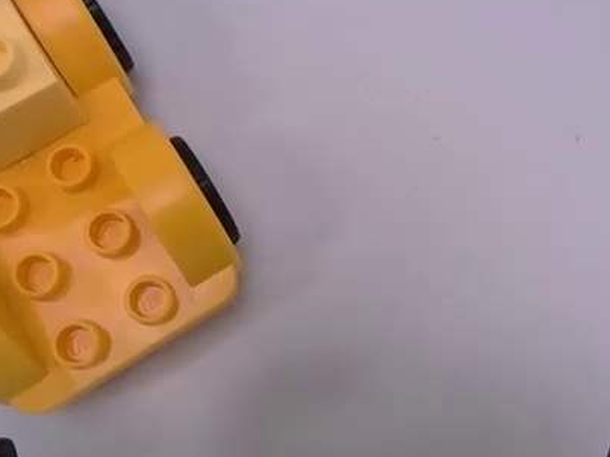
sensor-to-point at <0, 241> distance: 11.7 centimetres
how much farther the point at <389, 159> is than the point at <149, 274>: 3.1 centimetres
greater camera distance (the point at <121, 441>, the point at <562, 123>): the point at <562, 123>
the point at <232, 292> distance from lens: 12.1 centimetres
